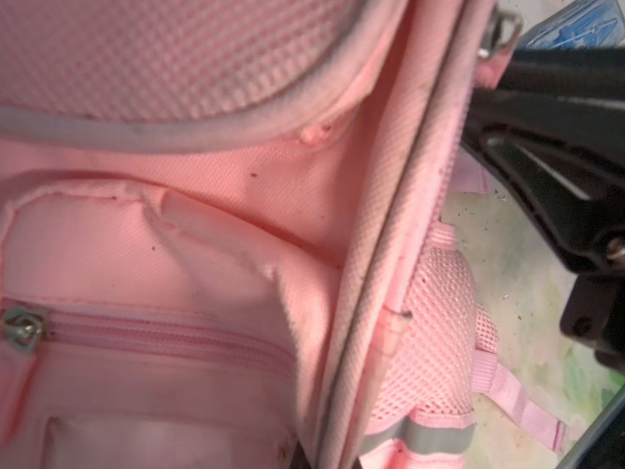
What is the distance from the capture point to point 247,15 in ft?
0.168

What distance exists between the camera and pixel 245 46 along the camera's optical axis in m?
0.052

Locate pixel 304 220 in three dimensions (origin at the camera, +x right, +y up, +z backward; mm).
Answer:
(-2, 3, -82)

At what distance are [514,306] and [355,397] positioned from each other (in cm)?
25.2

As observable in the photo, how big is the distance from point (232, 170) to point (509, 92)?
70 mm

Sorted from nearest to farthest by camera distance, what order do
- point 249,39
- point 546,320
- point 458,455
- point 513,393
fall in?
point 249,39 → point 458,455 → point 513,393 → point 546,320

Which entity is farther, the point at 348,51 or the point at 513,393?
the point at 513,393

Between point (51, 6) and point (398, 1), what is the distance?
2.23 inches

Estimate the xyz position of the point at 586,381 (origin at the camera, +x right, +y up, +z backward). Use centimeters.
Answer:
(26.8, -13.4, -27.1)

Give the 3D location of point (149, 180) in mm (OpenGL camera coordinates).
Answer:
(-46, 14, -88)

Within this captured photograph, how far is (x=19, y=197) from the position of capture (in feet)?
0.295

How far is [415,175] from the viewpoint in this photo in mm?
60

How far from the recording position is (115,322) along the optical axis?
3.76 inches

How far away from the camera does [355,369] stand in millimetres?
67

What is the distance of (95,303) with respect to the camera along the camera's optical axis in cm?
9.3

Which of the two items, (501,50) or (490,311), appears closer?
(501,50)

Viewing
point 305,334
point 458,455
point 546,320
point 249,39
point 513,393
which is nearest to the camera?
point 249,39

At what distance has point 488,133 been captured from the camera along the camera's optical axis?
7.5 cm

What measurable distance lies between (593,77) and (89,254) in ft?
0.463

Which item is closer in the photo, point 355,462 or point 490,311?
point 355,462

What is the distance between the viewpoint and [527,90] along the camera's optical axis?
3.15 inches

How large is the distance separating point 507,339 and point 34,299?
30.4cm

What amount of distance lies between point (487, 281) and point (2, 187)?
0.947 feet
